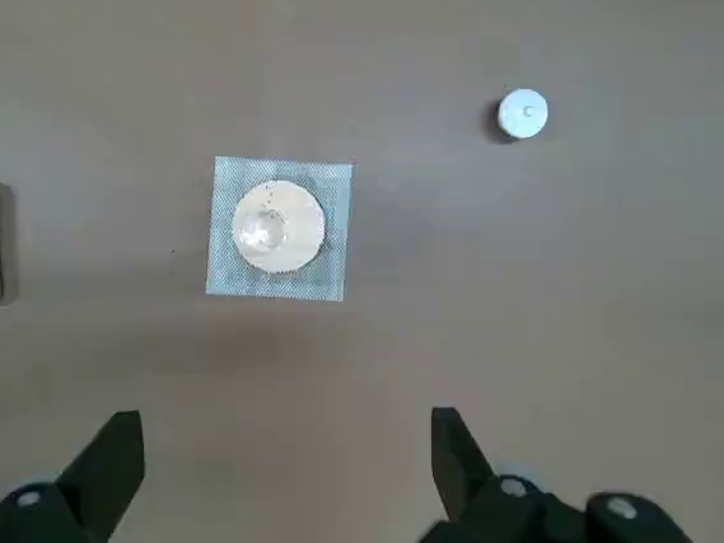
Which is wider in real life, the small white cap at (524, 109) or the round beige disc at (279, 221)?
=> the round beige disc
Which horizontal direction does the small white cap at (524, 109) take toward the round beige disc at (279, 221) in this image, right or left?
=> left
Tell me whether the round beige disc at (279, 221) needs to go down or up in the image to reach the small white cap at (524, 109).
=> up
